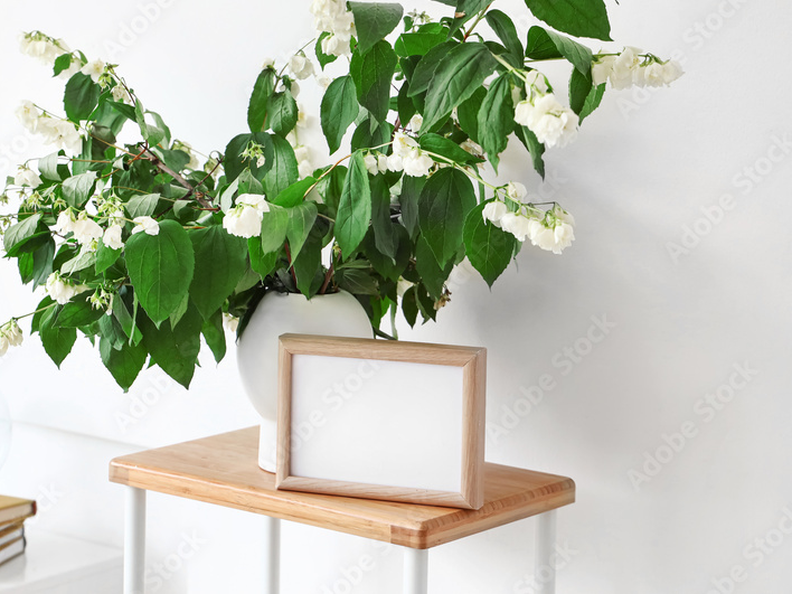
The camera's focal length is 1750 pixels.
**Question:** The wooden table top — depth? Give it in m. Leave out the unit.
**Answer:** 1.6

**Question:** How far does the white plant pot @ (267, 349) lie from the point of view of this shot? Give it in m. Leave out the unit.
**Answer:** 1.7

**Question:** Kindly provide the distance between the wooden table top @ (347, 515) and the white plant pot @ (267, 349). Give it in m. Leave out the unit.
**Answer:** 0.2

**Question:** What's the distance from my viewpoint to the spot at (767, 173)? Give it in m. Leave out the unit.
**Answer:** 1.7

